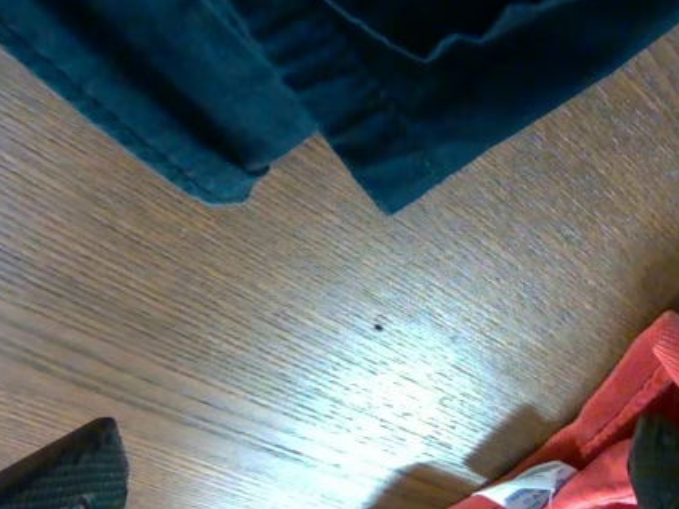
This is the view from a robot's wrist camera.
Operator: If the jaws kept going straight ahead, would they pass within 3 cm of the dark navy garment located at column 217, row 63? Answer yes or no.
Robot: No.
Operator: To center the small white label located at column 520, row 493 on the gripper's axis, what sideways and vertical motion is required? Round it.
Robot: Right: 2 in, down: 4 in.
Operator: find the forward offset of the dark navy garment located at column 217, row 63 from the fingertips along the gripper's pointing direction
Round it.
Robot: Roughly 1 in.
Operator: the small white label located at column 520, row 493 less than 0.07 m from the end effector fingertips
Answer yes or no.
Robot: No.
